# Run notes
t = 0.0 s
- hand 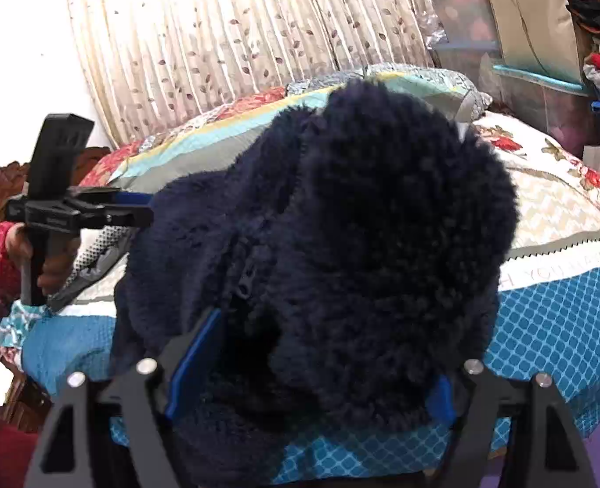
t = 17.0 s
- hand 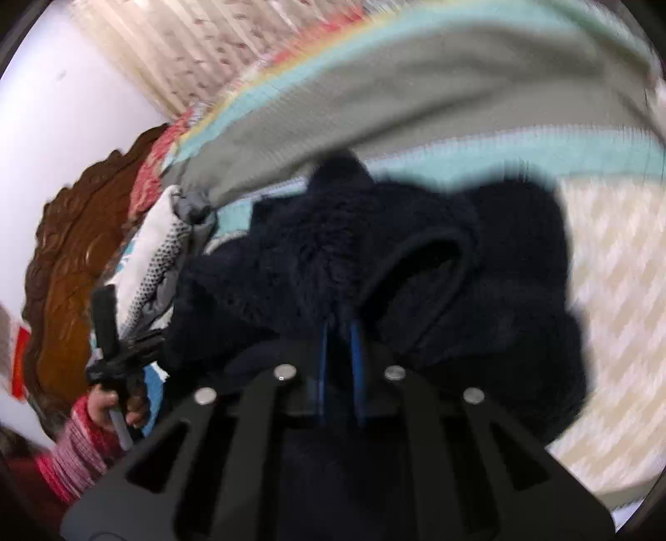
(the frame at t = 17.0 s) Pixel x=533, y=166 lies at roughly 0.215 m from the camera.
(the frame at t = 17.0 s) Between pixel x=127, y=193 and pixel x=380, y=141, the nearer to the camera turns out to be pixel x=380, y=141.
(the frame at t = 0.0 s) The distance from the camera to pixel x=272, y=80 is 1.285 m.
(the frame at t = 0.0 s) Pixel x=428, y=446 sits 0.144 m from the camera.
